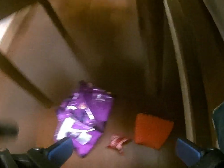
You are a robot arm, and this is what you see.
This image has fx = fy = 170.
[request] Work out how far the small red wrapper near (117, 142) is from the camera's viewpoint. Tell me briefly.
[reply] About 46.0 cm.
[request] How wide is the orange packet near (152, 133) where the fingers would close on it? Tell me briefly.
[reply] 9.9 cm
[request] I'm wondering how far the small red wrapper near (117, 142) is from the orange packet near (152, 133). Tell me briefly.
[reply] Roughly 10.2 cm in a straight line.
